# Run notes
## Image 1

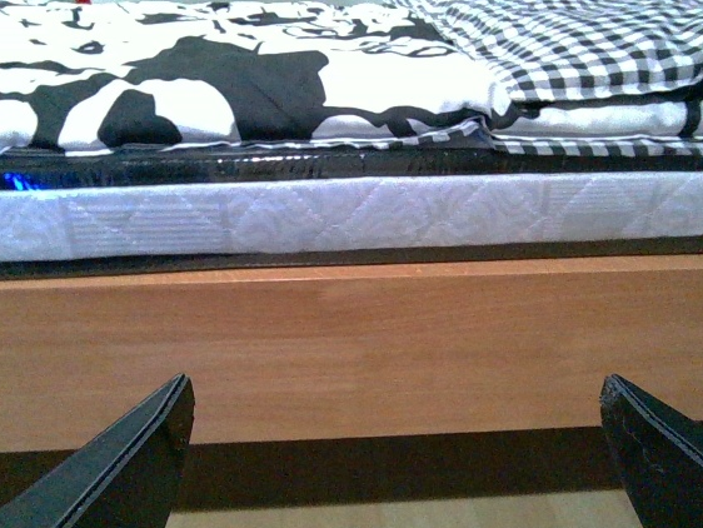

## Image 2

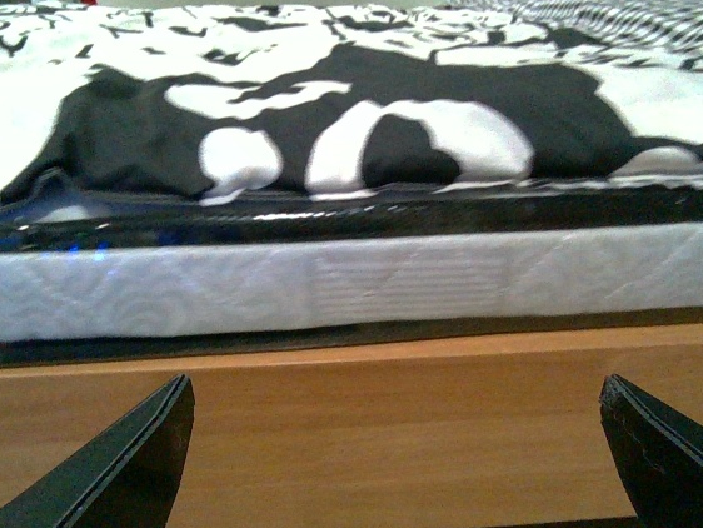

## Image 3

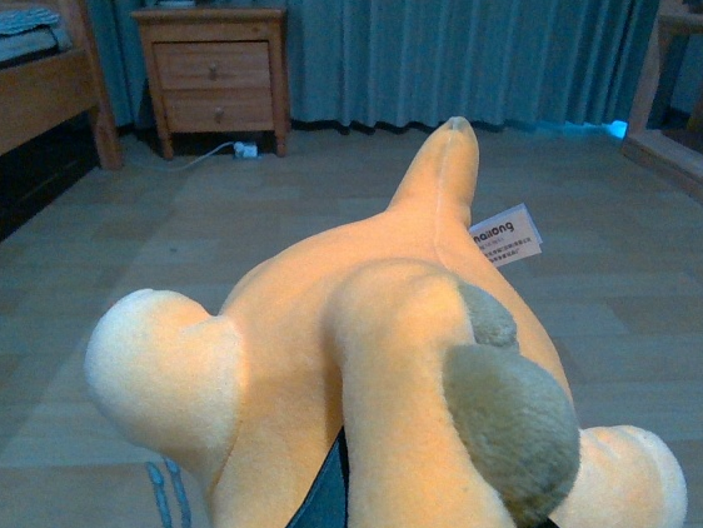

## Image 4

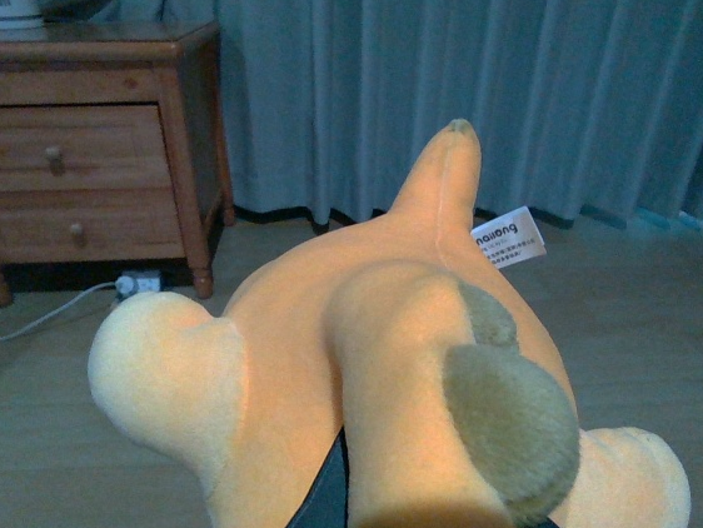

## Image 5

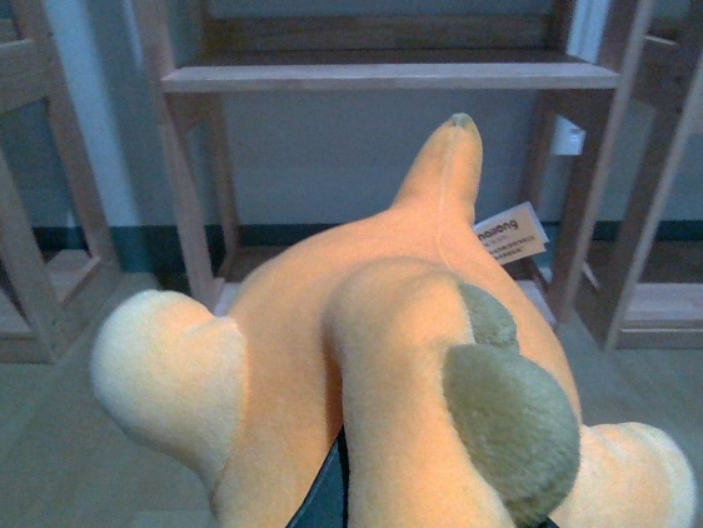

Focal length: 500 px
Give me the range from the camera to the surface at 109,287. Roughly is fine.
approximately 1.09 meters
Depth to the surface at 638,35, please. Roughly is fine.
approximately 0.68 meters
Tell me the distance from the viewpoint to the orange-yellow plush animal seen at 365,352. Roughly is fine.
approximately 0.08 meters
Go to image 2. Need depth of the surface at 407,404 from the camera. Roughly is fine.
approximately 0.27 meters
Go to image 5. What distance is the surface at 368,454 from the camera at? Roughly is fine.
approximately 0.07 meters
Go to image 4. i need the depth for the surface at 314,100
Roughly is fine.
approximately 1.22 meters
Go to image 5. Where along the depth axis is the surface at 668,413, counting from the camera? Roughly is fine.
approximately 0.79 meters
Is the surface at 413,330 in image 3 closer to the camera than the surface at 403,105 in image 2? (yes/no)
yes
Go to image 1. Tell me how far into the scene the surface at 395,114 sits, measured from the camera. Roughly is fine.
approximately 0.36 meters
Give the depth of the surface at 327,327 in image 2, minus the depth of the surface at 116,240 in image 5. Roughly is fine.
-0.91 meters
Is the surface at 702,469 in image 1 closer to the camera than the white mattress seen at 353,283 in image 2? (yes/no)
yes
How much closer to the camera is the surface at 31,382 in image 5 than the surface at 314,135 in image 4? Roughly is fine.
0.42 meters
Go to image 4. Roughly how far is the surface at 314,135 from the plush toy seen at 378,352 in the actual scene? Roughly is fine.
approximately 1.24 meters
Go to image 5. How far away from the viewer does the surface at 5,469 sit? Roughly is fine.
approximately 0.71 meters
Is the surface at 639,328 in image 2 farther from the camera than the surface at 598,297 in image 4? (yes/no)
no
